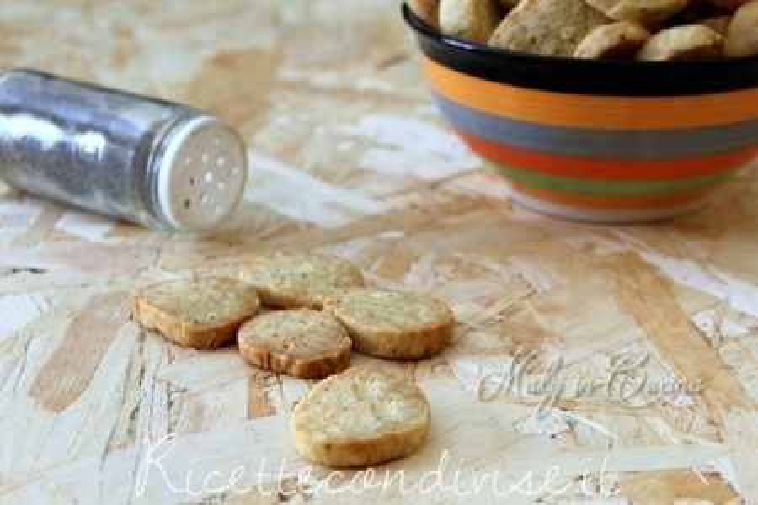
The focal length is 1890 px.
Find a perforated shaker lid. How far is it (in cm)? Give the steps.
Pixel: (201, 174)
Endpoints: (187, 231), (214, 116)
Size in pixels = √((214 - 187)² + (231 - 116)²) = 118 px
Actual size ≈ 4.2 cm
Distance = focal length · actual size / size in pixels = 1890 · 4.2 / 118 = 67.3 cm
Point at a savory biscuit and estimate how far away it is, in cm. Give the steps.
Pixel: (359, 419)
Endpoints: (290, 428), (430, 409)
Size in pixels = √((430 - 290)² + (428 - 409)²) = 141 px
Actual size ≈ 4.0 cm
Distance = focal length · actual size / size in pixels = 1890 · 4.0 / 141 = 53.6 cm
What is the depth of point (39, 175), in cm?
68.4
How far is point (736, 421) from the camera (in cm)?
55.7
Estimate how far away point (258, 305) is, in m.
0.61
